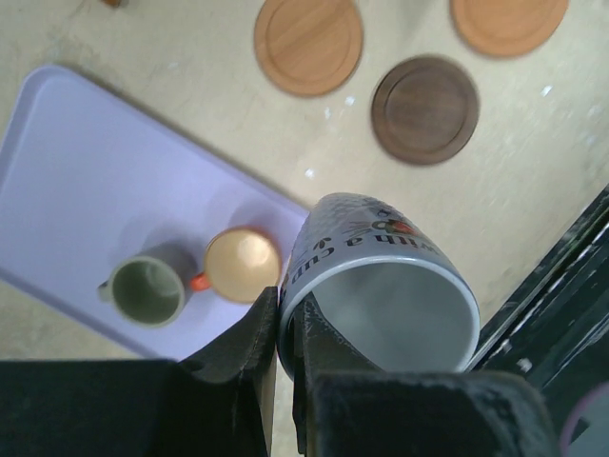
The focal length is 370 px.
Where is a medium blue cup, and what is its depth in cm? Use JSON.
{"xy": [381, 296], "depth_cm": 17.7}
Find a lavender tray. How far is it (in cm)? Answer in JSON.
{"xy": [87, 182], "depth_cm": 34.8}
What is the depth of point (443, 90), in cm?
30.7
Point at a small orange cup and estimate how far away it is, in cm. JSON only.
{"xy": [243, 264], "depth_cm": 30.2}
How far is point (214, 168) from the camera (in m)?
0.338
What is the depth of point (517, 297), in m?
0.354
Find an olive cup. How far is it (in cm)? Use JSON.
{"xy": [146, 290], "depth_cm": 35.4}
